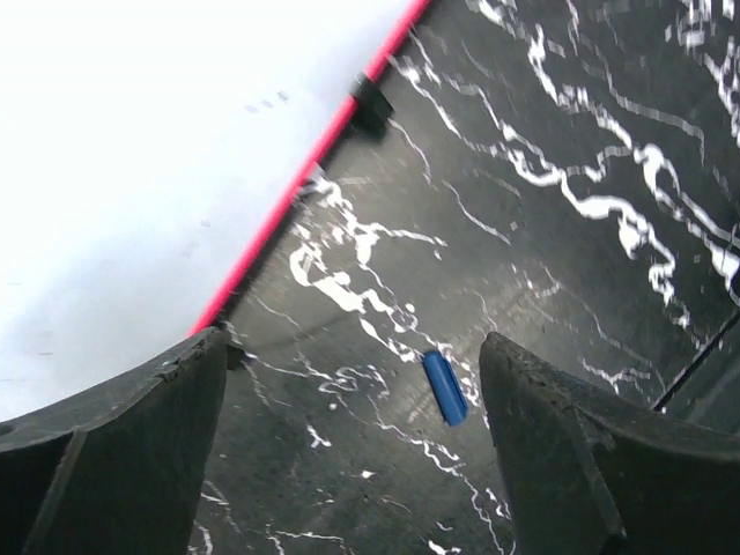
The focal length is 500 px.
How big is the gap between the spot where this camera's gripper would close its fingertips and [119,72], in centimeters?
13.5

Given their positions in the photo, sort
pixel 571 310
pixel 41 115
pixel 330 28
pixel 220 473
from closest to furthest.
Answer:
pixel 41 115 → pixel 330 28 → pixel 220 473 → pixel 571 310

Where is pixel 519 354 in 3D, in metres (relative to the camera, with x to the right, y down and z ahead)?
(0.036, 0.019, 0.121)

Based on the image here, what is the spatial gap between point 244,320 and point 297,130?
0.111 meters

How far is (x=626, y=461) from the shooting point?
70mm

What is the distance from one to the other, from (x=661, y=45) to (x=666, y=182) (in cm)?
8.8

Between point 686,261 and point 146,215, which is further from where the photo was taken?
point 686,261

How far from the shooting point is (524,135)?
30.7cm

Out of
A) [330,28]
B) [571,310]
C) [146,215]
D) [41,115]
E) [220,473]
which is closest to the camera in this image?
[41,115]

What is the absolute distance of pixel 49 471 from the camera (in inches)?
2.55

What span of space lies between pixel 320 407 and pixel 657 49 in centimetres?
30.5

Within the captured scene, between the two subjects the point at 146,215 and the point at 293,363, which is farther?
the point at 293,363

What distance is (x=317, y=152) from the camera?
0.880ft

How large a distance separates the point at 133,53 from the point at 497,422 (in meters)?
0.182

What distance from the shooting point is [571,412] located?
0.288ft

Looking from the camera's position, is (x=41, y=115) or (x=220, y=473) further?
(x=220, y=473)

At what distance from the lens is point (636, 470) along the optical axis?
6.7 centimetres

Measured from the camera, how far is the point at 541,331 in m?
0.297

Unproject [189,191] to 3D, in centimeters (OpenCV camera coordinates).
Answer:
(-8.1, -3.9, 22.2)

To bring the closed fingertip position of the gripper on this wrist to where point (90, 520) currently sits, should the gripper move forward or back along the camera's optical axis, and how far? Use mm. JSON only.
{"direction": "back", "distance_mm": 75}

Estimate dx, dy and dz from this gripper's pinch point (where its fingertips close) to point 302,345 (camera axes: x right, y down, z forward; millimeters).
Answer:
(-33, 20, 138)

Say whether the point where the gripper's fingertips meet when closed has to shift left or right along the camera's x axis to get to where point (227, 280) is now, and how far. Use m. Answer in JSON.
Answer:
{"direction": "left", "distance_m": 0.068}

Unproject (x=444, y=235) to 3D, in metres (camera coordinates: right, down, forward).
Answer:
(0.044, -0.025, 0.298)

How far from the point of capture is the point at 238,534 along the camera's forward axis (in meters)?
0.275

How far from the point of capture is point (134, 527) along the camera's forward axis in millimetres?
89

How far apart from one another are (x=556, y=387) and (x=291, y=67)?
199mm
